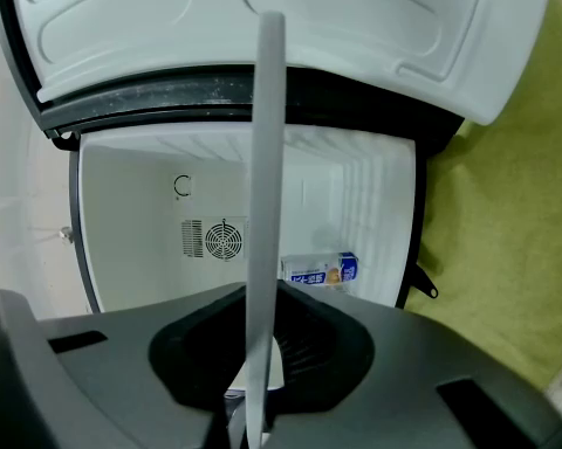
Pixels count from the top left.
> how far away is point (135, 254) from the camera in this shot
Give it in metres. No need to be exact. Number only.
0.25
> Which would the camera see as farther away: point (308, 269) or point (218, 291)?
point (308, 269)
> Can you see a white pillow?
Nope.
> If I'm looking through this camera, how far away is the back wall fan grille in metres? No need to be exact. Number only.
0.38
